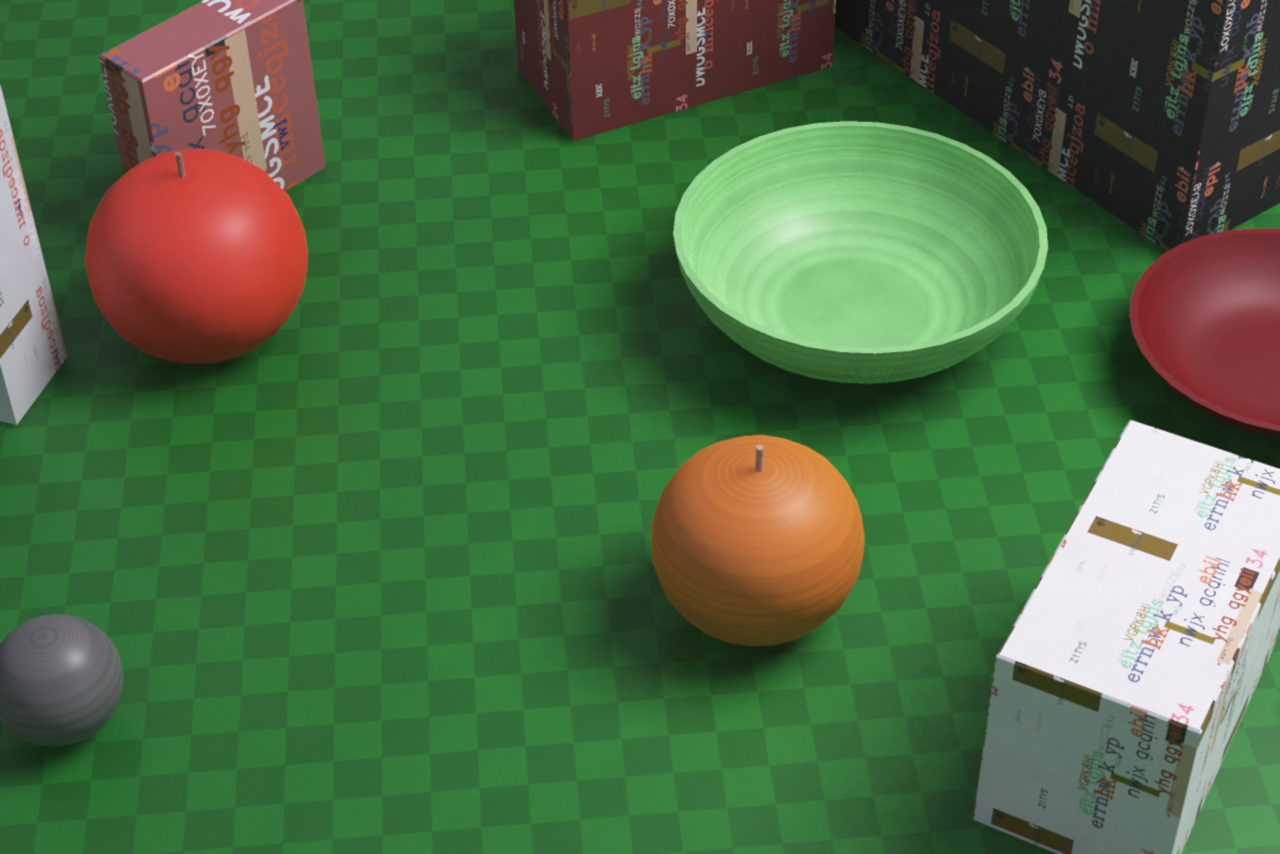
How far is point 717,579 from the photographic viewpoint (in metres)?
0.74

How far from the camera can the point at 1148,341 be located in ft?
2.84

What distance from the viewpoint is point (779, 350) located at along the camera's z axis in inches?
32.99

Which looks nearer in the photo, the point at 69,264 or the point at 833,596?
the point at 833,596

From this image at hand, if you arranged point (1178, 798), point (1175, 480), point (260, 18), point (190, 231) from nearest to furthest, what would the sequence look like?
point (1178, 798) → point (1175, 480) → point (190, 231) → point (260, 18)

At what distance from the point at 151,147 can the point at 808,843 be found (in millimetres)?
391

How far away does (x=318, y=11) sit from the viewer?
107.3 centimetres

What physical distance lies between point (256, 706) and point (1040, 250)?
33.9 centimetres

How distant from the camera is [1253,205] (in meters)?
0.94

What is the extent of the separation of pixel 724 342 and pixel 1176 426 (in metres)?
0.18

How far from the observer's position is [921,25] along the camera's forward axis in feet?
3.29

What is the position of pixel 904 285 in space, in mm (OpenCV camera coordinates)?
(106, -57, 914)

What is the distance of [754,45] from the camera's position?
1.00 meters

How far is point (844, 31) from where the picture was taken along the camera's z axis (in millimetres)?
1052

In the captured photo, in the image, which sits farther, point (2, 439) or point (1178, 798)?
point (2, 439)

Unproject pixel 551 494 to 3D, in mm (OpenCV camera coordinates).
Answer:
(-32, 25, 836)

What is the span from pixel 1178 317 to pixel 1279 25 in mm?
118

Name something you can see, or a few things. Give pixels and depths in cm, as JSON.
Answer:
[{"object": "bowl", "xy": [859, 249], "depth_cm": 93.0}, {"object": "box", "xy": [1136, 652], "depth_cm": 67.1}]
